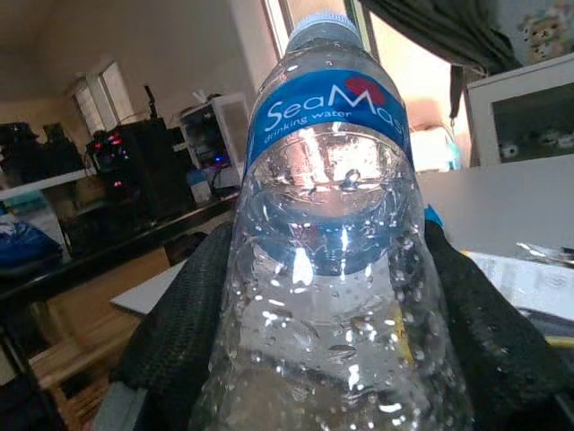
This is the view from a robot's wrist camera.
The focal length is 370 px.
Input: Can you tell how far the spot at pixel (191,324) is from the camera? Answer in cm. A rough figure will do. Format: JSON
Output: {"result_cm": 6}
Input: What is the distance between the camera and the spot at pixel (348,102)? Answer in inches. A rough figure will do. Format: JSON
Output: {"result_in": 3}
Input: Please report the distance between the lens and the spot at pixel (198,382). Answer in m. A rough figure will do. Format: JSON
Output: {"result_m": 0.06}
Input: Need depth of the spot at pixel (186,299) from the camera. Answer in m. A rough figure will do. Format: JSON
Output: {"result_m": 0.07}
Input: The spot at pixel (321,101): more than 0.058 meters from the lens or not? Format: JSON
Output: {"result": true}
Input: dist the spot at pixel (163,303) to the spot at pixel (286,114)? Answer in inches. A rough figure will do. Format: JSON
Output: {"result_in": 2}
